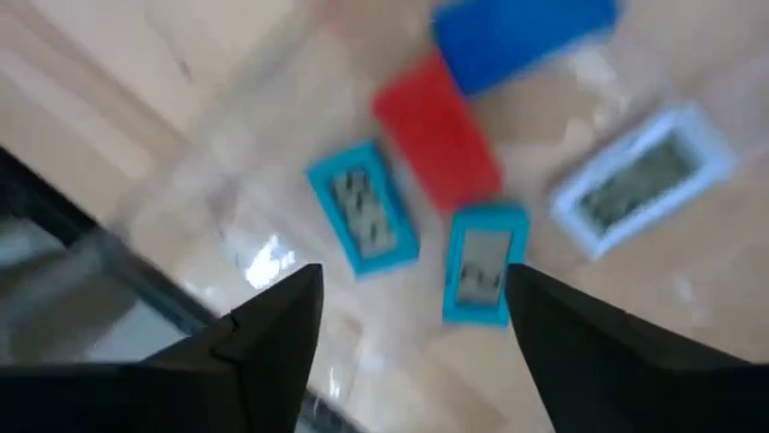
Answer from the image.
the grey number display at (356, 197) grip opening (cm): 1.9
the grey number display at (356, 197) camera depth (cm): 18.9
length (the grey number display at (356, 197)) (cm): 4.4
